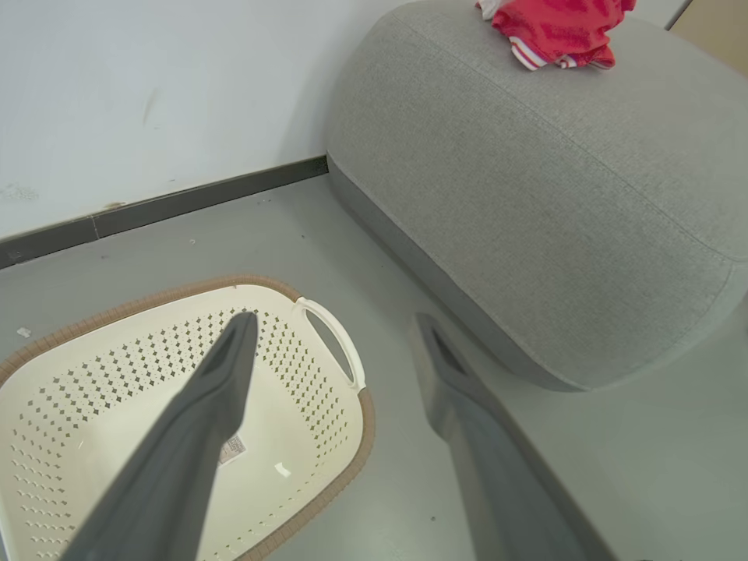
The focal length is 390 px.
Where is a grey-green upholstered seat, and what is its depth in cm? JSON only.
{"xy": [544, 194], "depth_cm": 39.5}
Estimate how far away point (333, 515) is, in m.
0.413
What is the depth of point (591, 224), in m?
0.374
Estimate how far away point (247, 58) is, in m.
0.481
